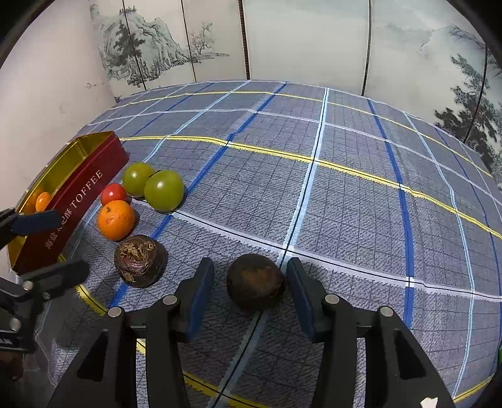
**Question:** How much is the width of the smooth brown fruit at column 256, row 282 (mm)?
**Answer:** 33

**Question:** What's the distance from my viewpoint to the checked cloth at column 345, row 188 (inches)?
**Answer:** 6.5

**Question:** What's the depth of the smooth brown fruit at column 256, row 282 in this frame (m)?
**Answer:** 0.098

